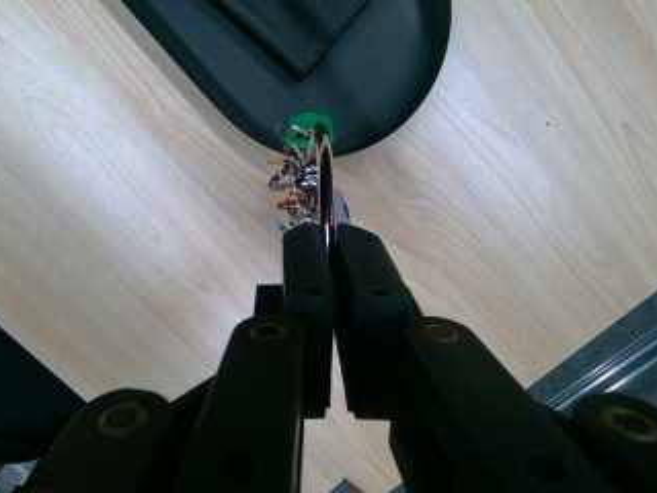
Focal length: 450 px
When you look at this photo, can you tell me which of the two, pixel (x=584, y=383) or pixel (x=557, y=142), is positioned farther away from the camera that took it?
Between pixel (x=557, y=142) and pixel (x=584, y=383), the one that lies farther from the camera is pixel (x=584, y=383).

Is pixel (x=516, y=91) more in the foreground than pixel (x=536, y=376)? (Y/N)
Y

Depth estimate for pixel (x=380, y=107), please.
From the viewpoint of this photo, pixel (x=380, y=107) is 298 mm away.

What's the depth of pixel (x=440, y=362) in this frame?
The depth of pixel (x=440, y=362) is 67 mm.

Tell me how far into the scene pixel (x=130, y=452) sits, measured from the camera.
Pixel (x=130, y=452) lies at roughly 49 mm from the camera.

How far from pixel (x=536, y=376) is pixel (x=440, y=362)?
In the real scene, pixel (x=440, y=362) and pixel (x=536, y=376) are separated by 341 mm, point to point.

